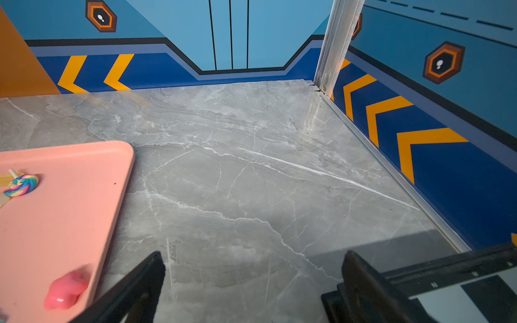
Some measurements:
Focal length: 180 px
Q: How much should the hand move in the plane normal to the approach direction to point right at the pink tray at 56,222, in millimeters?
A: The gripper should go 194 millimeters left and 45 millimeters down.
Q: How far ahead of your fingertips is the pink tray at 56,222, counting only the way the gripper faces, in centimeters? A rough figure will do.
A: 7 centimeters more.
